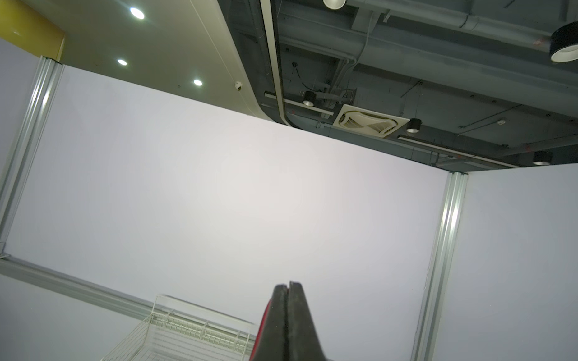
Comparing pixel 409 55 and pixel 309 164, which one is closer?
pixel 309 164

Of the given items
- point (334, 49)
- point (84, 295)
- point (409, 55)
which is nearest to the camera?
point (84, 295)

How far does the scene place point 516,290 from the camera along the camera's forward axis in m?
0.400

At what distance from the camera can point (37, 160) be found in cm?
59.5

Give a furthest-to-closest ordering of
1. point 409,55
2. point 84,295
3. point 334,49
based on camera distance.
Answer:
1. point 334,49
2. point 409,55
3. point 84,295

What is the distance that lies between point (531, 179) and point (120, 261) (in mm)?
984

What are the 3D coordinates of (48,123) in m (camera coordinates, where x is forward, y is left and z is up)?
(0.598, 0.710, 0.157)

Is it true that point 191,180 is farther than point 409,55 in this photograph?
No

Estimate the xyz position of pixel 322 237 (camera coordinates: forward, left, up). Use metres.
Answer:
(0.581, -0.093, -0.145)

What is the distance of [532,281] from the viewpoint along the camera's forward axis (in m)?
0.379

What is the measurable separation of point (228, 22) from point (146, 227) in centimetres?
230.6

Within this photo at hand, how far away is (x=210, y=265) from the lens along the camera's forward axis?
1.908 feet

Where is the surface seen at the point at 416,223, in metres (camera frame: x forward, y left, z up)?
(0.580, -0.349, -0.108)

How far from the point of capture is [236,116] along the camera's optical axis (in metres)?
0.592

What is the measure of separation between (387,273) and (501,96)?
2865mm

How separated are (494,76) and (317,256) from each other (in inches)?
108.63

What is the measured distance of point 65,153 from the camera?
59.5 centimetres

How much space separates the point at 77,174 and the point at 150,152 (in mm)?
221

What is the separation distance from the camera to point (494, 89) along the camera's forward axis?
88.14 inches

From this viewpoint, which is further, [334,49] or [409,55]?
[334,49]

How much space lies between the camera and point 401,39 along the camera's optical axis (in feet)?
7.028

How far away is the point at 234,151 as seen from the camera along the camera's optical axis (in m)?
0.589

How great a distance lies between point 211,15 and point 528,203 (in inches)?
98.44
